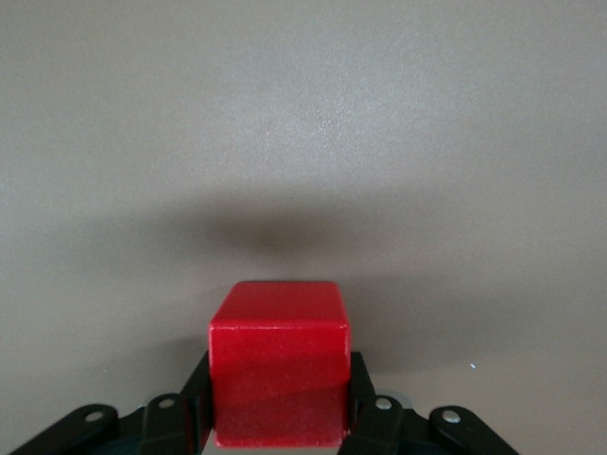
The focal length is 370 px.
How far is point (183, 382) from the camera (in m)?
0.167
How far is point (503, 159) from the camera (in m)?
0.155
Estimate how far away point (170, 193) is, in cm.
15.4
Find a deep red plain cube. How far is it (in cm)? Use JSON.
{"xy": [279, 334], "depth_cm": 12.5}
